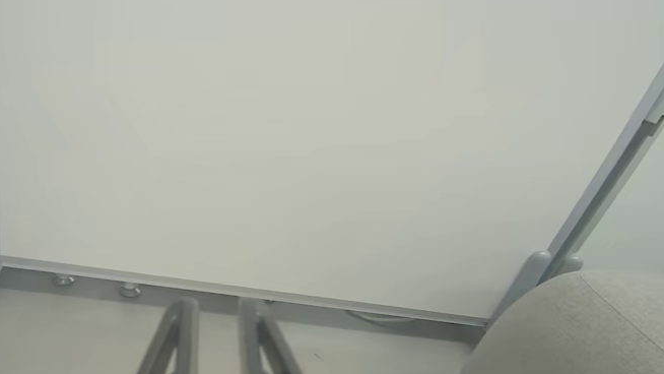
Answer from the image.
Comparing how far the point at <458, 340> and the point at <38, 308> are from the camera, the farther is the point at <458, 340>.
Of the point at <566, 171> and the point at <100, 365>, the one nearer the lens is the point at <100, 365>.
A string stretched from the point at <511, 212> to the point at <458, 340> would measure 270 mm.
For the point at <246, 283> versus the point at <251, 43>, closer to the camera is the point at <251, 43>.
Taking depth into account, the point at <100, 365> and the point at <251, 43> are 476 mm apart.
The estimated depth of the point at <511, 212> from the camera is 870 mm.
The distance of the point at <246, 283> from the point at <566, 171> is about 531 mm.
